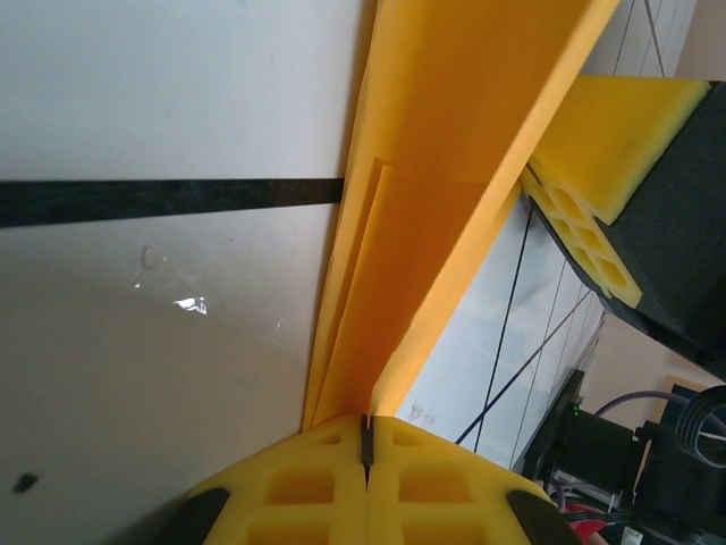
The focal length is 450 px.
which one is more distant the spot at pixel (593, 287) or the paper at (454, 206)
spot at pixel (593, 287)
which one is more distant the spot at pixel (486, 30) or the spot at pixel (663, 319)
spot at pixel (663, 319)
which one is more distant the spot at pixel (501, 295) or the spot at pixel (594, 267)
spot at pixel (501, 295)
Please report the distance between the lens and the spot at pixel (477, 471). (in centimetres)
6.9
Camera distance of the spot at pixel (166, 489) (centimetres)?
6.1
